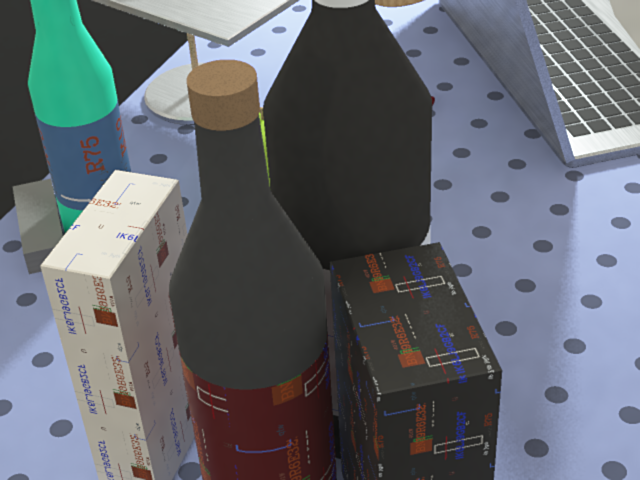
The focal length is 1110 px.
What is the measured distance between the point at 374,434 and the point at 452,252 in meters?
0.332

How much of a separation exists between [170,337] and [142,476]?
0.087 m

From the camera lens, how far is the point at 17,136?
2469mm

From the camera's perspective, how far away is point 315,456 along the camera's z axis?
58.8cm

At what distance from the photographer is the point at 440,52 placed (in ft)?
3.528

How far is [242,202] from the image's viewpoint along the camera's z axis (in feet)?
1.624

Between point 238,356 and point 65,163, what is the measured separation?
34.4 centimetres

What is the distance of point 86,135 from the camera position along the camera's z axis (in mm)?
799

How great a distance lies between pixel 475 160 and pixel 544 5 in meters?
0.261

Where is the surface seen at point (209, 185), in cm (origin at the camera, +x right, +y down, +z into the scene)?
(-4.9, -2.4, 49.3)

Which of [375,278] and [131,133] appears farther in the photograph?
[131,133]

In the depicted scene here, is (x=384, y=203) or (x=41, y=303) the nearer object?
(x=384, y=203)

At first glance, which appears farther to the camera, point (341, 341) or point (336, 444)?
point (336, 444)

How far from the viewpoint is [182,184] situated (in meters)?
0.928

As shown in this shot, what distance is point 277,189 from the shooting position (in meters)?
0.588

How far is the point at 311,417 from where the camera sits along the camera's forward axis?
569 millimetres

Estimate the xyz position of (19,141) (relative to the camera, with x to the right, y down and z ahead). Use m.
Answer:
(-0.661, -0.217, 2.453)
